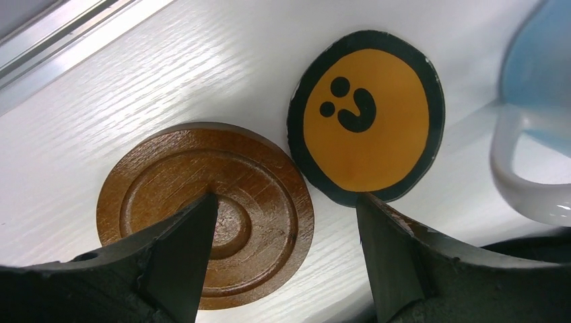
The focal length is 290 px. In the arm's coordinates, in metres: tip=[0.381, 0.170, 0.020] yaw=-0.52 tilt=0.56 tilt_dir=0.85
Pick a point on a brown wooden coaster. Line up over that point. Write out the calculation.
Brown wooden coaster: pixel (203, 157)
Where the gripper would land: (286, 198)
Gap right in the image ≈ -0.039 m
Gap up in the image ≈ 0.024 m
Image right, in the arm's axes = (cos(yaw), sin(yaw)) = (cos(-0.52), sin(-0.52)) = (0.868, -0.497)
Image up, in the arm's axes = (-sin(yaw), cos(yaw)) = (0.497, 0.868)
Move = gap right × image right + gap up × image up = -0.039 × (0.868, -0.497) + 0.024 × (0.497, 0.868) = (-0.022, 0.040) m
Goal = tip + move = (0.381, 0.170) + (-0.022, 0.040) = (0.359, 0.210) m
Length of the move = √((-0.022)² + 0.040²) = 0.046 m
Lined up to begin with (within 0.02 m)? 0.046 ≥ 0.02, so no
